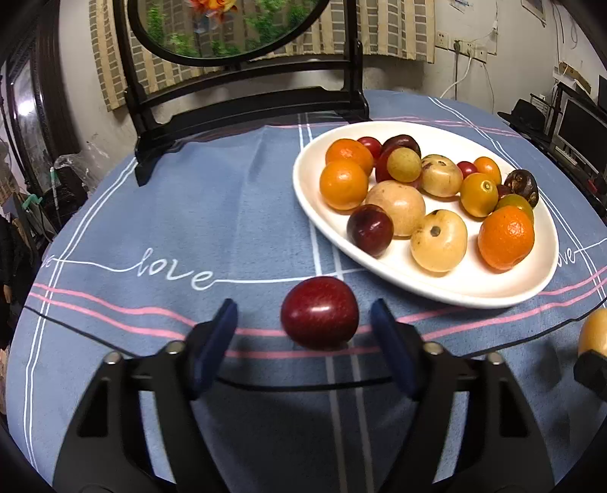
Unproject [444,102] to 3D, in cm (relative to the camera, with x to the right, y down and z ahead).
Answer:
(32.3, -31.6, 39.2)

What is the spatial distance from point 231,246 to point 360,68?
1.016 ft

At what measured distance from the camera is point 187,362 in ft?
0.22

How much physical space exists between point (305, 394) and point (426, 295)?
0.256 feet

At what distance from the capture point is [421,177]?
177mm

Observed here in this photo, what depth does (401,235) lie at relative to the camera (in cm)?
15.0

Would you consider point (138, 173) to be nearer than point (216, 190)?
No

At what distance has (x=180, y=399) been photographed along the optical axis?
0.05 m

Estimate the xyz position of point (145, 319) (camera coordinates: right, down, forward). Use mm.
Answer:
(-106, 53, 124)

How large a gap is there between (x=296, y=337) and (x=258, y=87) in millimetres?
997

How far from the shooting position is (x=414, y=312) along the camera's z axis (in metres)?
0.12

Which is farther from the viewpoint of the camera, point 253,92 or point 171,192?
point 253,92

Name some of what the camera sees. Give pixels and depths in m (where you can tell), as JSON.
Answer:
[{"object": "white plate", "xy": [474, 292]}, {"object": "bench", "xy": [190, 212], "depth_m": 0.201}, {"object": "red plum", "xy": [320, 311], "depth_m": 0.101}]

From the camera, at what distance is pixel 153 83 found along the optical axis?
2.192 ft

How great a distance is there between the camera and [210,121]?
1.008 ft

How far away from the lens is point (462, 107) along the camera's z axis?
15.02 inches

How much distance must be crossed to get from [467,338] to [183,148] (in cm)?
41.7

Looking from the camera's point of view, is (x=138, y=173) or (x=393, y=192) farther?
(x=138, y=173)
